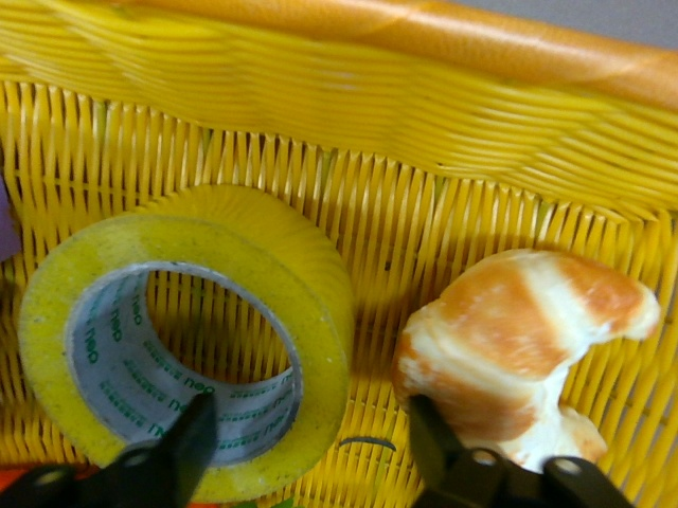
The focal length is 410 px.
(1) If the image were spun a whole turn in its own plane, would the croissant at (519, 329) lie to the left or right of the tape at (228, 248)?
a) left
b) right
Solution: b
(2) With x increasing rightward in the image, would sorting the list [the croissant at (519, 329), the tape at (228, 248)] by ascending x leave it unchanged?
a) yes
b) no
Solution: b
